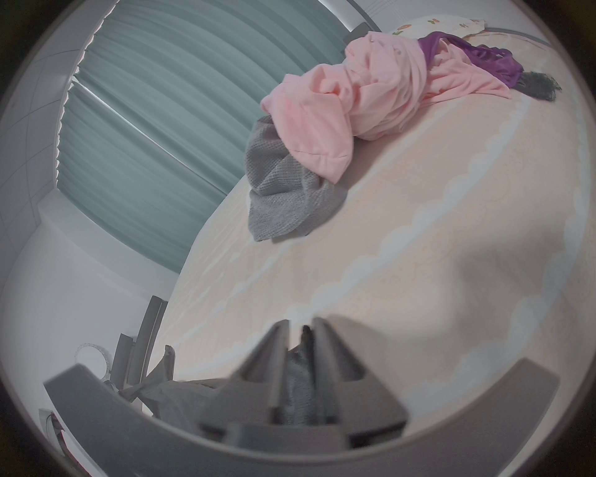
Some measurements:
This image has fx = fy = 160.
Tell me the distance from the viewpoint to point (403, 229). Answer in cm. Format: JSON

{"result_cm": 8.9}

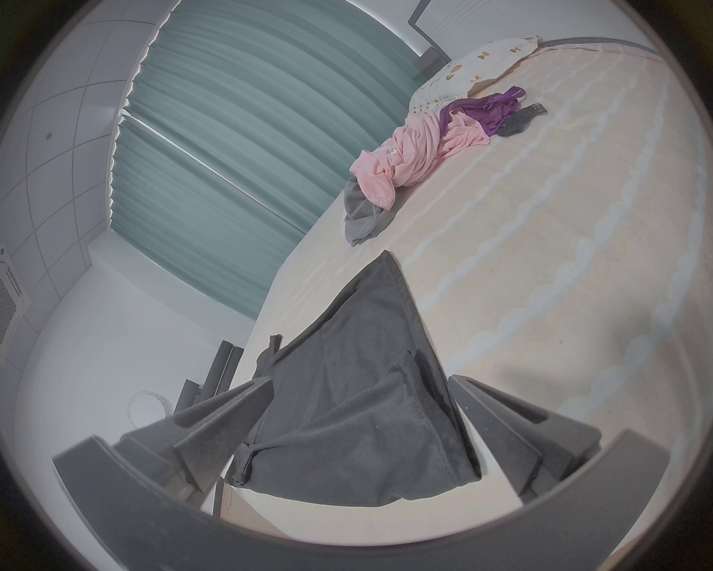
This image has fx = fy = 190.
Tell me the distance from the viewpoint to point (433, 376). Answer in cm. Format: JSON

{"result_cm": 14.7}

